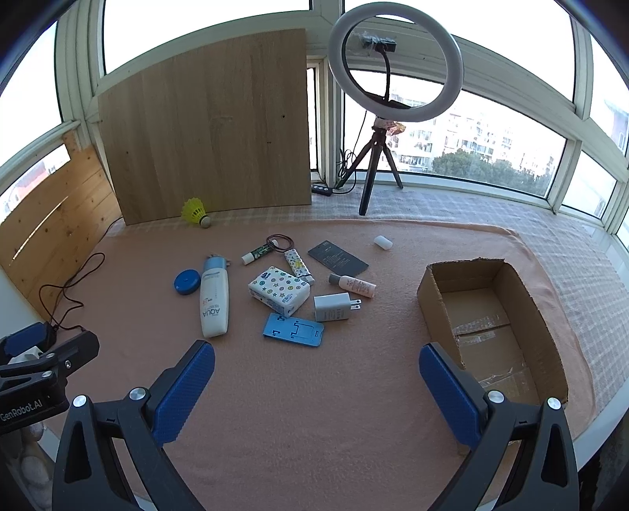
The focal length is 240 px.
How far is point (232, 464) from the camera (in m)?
0.197
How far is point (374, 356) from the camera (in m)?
0.292
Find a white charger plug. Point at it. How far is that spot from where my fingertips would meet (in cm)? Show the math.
Where the fingertips would meet: at (317, 339), depth ≈ 12.9 cm
White charger plug: at (330, 307), depth ≈ 31.0 cm
Ahead = object depth − fingertip depth = 31.0 − 12.9 = 18.1 cm
Right of the fingertips ≈ 1.8 cm
Down from the fingertips ≈ 0.9 cm
Total distance = √(ahead² + right² + down²) = √(18.1² + 1.8² + 0.9²) = 18.2 cm
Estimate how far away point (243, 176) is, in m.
0.497
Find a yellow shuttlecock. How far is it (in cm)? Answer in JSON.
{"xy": [193, 212], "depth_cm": 48.6}
